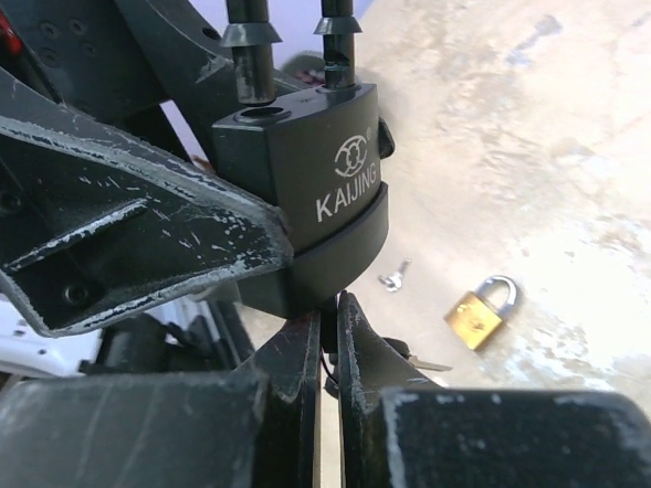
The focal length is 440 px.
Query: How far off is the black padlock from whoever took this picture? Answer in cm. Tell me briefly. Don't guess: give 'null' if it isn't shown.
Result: null
